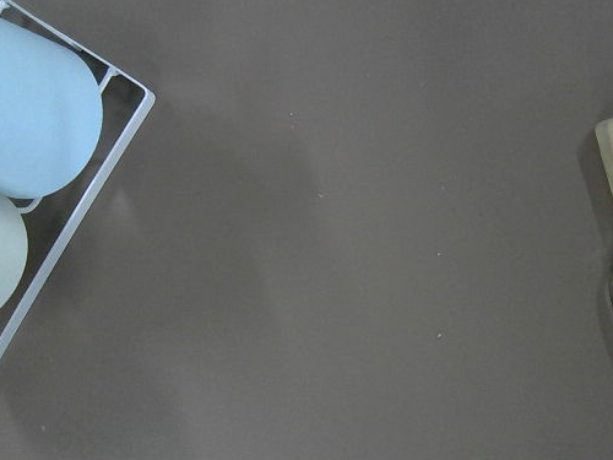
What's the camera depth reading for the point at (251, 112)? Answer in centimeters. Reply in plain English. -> The point at (251, 112) sits 34.7 centimetres from the camera.
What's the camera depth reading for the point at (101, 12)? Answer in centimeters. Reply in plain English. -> The point at (101, 12) sits 35.1 centimetres from the camera.
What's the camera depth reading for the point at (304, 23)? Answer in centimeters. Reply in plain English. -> The point at (304, 23) sits 34.5 centimetres from the camera.
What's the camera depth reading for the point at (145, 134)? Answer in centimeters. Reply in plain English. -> The point at (145, 134) sits 35.0 centimetres from the camera.
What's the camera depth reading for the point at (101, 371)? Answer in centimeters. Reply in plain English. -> The point at (101, 371) sits 35.2 centimetres from the camera.
